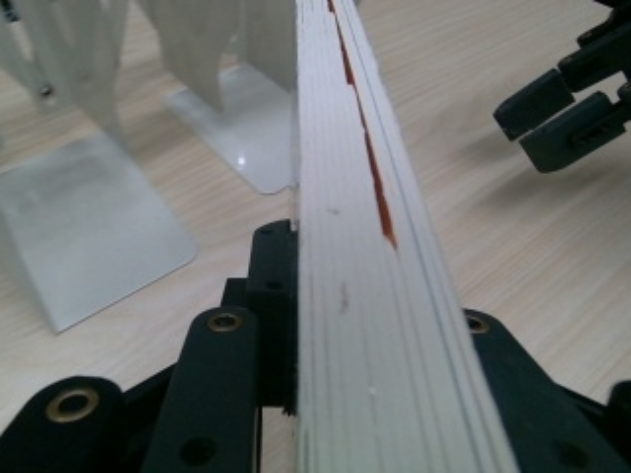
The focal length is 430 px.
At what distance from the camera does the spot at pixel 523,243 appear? 0.257 m
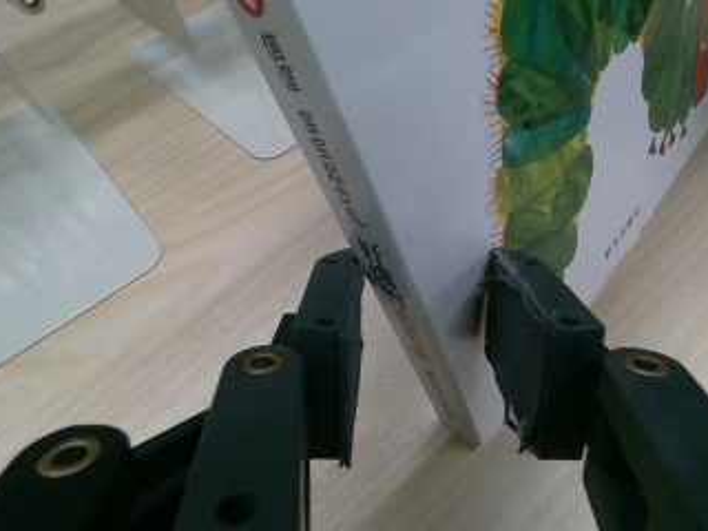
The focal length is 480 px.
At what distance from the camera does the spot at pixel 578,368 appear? 0.070 m
